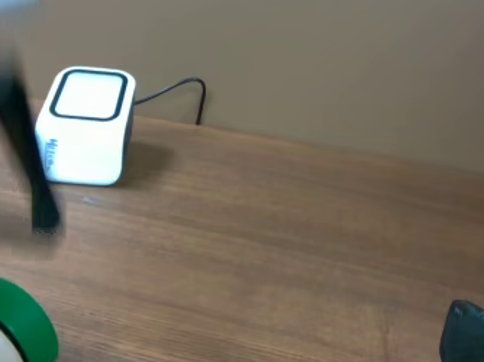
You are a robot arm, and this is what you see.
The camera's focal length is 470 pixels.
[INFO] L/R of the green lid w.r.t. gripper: left
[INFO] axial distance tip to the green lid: 11.6 cm
